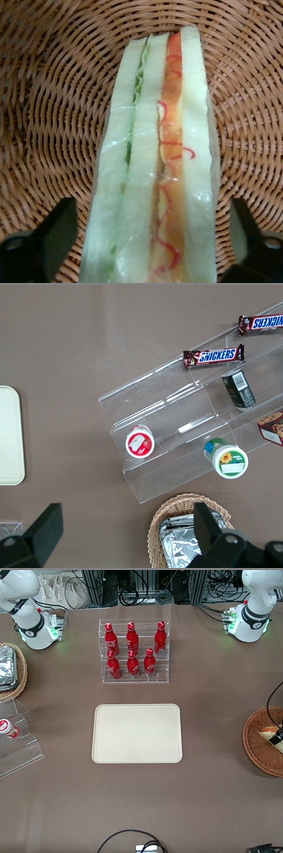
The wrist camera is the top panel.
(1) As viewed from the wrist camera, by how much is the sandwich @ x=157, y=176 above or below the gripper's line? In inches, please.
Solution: 1.2 inches up
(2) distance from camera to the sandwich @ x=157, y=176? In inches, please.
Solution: 5.0 inches
